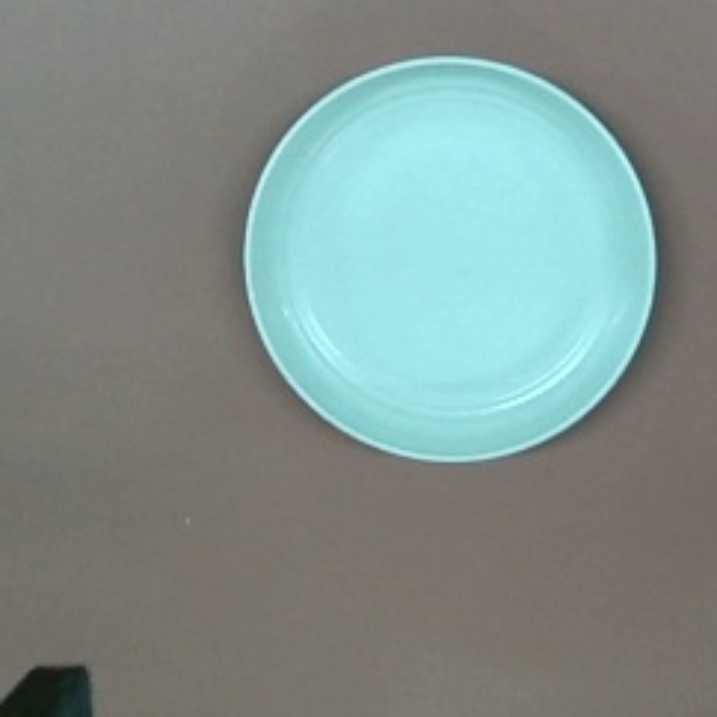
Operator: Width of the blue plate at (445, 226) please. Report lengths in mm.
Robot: 199 millimetres
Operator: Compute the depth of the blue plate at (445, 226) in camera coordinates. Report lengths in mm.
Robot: 570 millimetres
